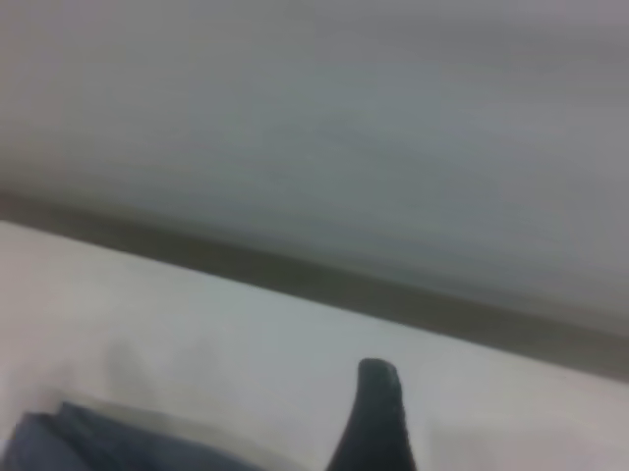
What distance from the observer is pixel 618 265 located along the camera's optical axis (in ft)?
1.569

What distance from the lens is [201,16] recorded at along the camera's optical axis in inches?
15.43

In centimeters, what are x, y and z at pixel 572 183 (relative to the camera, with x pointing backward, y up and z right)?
(-42.1, 4.0, 18.3)

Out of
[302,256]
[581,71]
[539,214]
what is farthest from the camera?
[302,256]

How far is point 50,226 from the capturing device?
655mm

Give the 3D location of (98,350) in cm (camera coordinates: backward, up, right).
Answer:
(-53.3, -9.7, -18.6)

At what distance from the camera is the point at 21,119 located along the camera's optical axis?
1.815ft

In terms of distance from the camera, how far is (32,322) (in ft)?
1.804

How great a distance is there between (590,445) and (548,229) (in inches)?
6.59

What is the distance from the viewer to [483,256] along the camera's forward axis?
52.1 cm

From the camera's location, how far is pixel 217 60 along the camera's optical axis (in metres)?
0.421

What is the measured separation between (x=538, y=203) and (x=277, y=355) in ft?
0.801

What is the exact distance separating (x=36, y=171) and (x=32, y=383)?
233mm

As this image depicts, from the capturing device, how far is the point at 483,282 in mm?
546

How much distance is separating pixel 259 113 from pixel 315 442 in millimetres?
265

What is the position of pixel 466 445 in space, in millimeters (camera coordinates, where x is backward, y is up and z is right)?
(-469, -160, 122)

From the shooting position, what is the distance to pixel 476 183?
0.452 meters

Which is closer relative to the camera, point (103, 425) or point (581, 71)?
point (581, 71)

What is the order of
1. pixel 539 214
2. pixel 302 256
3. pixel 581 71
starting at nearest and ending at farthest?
pixel 581 71
pixel 539 214
pixel 302 256

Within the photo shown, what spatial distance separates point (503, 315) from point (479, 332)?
27 mm

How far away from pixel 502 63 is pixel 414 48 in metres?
0.052

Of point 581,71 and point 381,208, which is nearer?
point 581,71

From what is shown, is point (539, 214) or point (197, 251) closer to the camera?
point (539, 214)
